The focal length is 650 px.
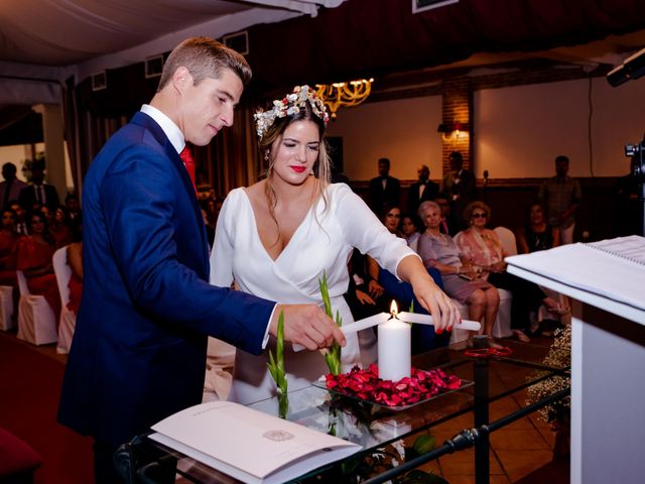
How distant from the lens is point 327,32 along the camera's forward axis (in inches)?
236

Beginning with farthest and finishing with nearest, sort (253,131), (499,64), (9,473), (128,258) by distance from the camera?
(499,64)
(253,131)
(9,473)
(128,258)

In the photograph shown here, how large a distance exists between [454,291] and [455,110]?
25.5 ft

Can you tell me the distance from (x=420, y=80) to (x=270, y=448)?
43.3 ft

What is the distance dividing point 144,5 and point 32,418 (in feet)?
15.5

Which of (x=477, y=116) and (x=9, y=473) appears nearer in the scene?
(x=9, y=473)

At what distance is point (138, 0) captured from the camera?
6.90m

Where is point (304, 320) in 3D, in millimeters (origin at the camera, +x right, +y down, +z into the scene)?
(-37, 163, 1359)

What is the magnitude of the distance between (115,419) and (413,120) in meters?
13.3

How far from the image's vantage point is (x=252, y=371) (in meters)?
2.35

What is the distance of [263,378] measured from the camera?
2.35 meters

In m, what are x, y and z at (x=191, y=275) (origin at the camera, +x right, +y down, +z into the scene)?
(-0.27, 0.07, 1.35)

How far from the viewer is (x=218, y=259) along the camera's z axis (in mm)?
2434

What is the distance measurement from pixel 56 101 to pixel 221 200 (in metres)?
5.79

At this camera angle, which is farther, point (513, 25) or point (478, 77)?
point (478, 77)

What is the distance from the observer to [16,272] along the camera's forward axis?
7480 mm

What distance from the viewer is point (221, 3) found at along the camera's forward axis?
7.14 metres

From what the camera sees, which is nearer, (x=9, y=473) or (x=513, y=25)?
(x=9, y=473)

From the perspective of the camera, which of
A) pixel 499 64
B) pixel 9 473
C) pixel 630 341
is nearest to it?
pixel 630 341

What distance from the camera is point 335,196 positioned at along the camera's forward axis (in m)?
2.40

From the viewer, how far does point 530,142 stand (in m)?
12.3

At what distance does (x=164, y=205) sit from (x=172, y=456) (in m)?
0.53

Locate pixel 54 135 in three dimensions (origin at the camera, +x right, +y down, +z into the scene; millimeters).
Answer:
(-5526, -2196, 13453)
